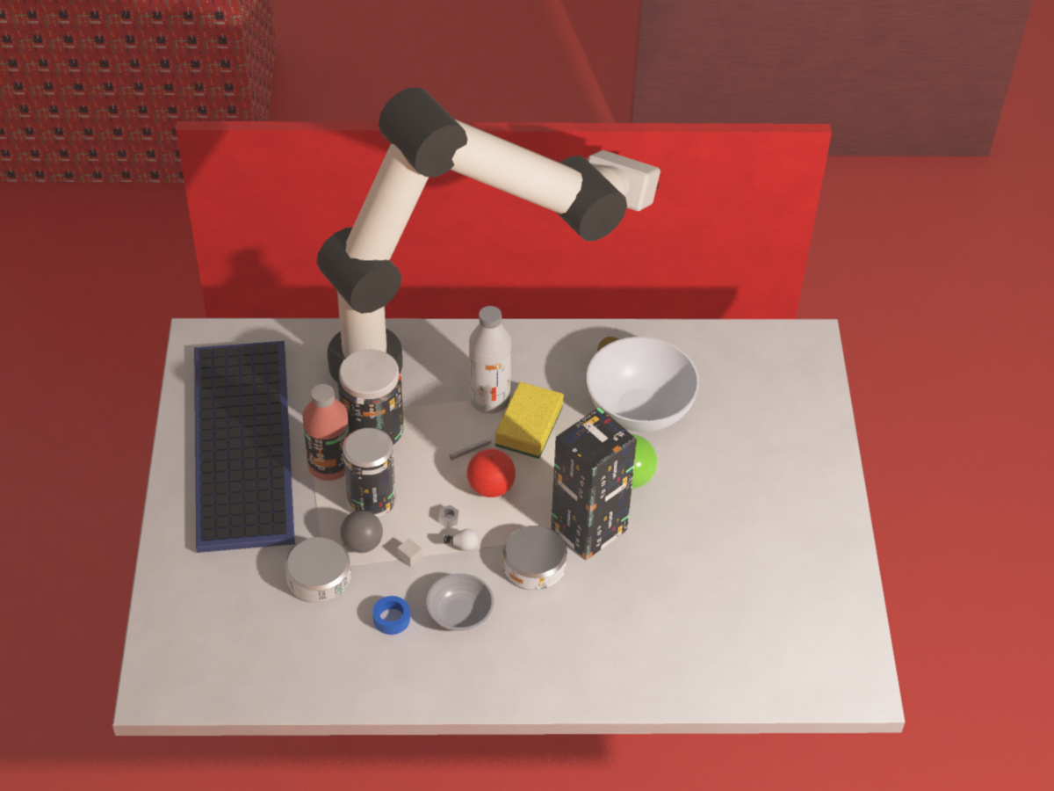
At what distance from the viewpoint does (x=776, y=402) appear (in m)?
2.667

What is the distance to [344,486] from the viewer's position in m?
2.554

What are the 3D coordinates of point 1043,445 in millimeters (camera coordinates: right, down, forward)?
(1011, 97, 3644)

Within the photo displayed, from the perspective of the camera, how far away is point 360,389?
8.195 ft

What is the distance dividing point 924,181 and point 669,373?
5.457ft

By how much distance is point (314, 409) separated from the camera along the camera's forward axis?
247.2 centimetres

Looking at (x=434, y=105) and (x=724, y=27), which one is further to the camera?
(x=724, y=27)

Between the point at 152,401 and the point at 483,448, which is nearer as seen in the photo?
the point at 483,448

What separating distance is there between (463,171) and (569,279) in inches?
26.81

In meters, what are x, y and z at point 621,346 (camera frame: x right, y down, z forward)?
(0.135, -0.070, 2.660)

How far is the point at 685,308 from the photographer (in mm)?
3178

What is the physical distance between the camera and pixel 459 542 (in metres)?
2.470

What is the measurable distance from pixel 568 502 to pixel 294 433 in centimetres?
43.0

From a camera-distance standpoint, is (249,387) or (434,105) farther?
(249,387)

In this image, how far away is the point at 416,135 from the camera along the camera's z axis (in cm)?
238.9

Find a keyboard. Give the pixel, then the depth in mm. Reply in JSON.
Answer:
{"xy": [242, 447], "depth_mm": 2577}

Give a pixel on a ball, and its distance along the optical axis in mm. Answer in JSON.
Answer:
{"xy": [361, 531], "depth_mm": 2442}

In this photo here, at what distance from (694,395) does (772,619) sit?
13.58 inches

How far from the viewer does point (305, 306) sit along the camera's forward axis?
124.33 inches
